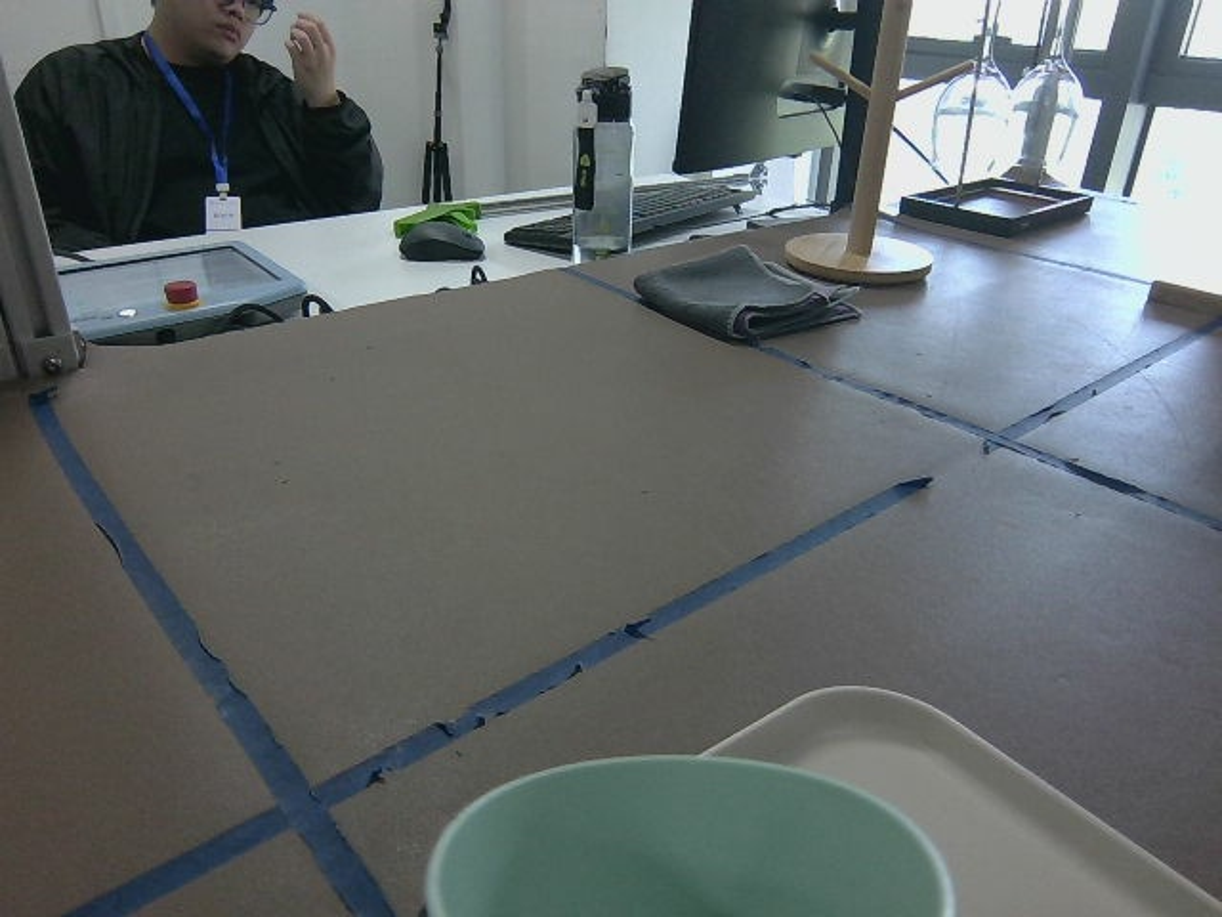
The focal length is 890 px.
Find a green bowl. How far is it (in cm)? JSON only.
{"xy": [659, 835], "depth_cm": 18.6}
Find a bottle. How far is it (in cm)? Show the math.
Pixel: (604, 94)
Opposite edges: (575, 165), (631, 165)
Size in pixels = 631 - 575 = 56 px
Real size: about 6.2 cm
Depth = focal length * real size / size in pixels = 890 * 6.2 / 56 = 98.5 cm
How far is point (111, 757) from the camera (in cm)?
27.0
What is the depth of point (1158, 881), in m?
0.230
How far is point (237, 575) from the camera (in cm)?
35.4
